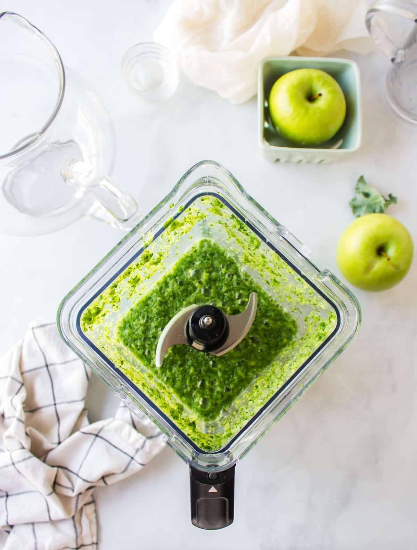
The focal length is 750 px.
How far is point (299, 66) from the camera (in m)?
0.700
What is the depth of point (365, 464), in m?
0.706
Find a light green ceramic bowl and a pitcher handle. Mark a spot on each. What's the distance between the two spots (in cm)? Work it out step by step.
Light green ceramic bowl: pixel (338, 141), depth ~ 72.0 cm
Pitcher handle: pixel (102, 196), depth ~ 65.9 cm
Gap across the image ~ 22.5 cm
Depth gap = 72.0 - 65.9 = 6.1 cm
Straight-line distance = sqrt(gap across the image**2 + depth gap**2) = sqrt(22.5**2 + 6.1**2) = 23.3 cm
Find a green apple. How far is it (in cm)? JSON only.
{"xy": [307, 106], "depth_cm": 67.2}
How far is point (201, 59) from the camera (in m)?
0.693
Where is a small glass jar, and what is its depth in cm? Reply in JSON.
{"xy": [150, 71], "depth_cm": 73.5}
